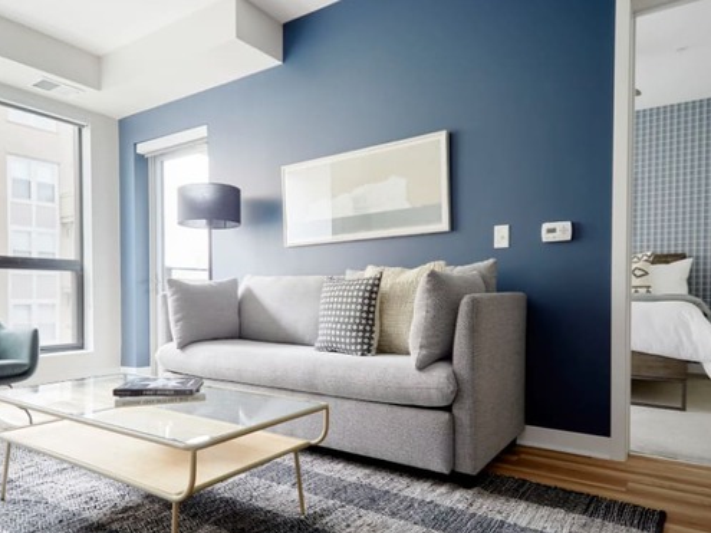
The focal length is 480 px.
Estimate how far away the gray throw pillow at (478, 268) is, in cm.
239.1
